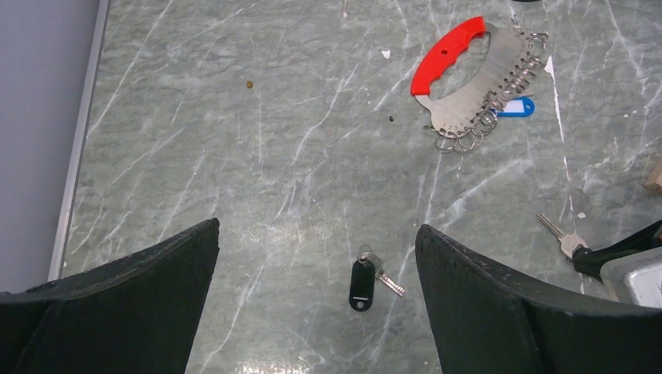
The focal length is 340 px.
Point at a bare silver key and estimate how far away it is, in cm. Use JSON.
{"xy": [571, 241], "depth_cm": 32.3}
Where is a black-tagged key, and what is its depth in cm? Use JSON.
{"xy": [361, 287], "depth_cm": 31.7}
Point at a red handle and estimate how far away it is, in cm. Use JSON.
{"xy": [451, 46], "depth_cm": 36.3}
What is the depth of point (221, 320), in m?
0.318
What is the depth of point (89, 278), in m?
0.083
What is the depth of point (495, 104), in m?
0.349
